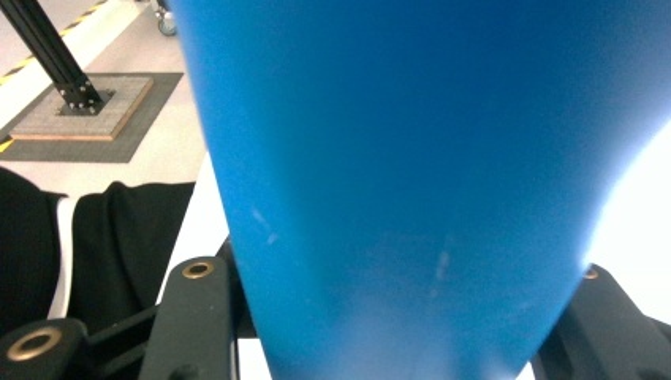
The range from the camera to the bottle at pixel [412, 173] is 4.2 centimetres.
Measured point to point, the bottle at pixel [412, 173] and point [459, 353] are 4.3 centimetres apart.
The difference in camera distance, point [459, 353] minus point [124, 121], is -123.3 centimetres.
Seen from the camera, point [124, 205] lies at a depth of 33.6 centimetres.
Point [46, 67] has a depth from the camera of 119.0 centimetres.
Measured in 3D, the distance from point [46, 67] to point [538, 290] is 160.0 centimetres.
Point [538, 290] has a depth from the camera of 5.7 centimetres.
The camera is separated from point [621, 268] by 19.8 centimetres.
